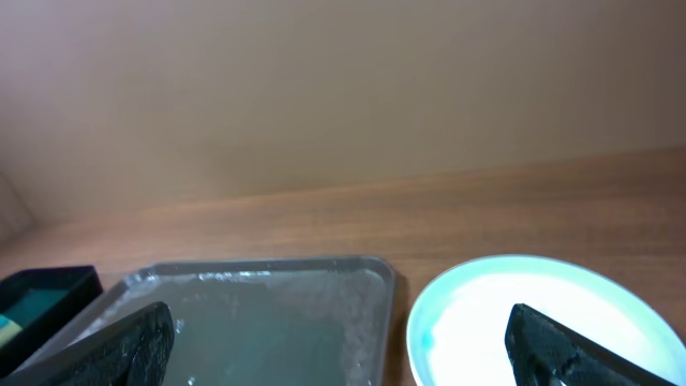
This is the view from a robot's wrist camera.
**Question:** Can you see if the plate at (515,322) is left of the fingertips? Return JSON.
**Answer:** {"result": false}

